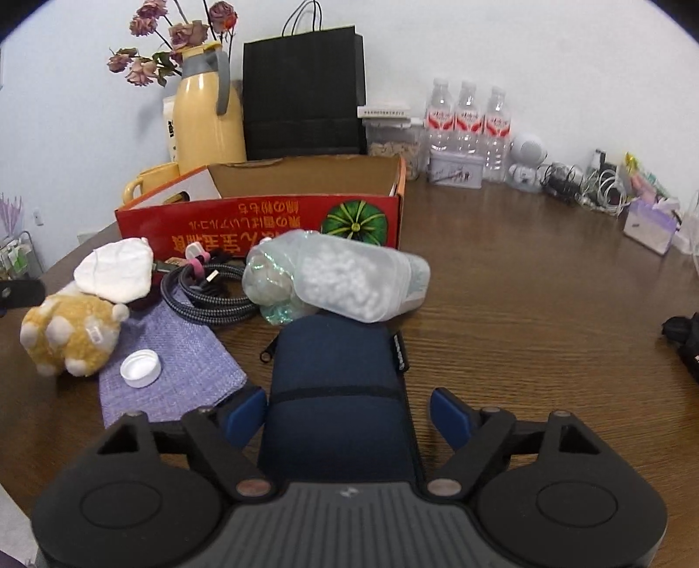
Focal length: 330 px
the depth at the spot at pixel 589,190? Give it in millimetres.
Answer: 548
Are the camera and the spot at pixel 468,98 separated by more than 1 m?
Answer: no
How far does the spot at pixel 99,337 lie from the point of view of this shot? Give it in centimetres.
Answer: 16.9
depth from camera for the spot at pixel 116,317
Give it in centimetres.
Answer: 18.5
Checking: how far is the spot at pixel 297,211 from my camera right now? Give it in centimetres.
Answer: 27.4
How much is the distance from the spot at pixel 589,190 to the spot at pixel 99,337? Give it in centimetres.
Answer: 85.7
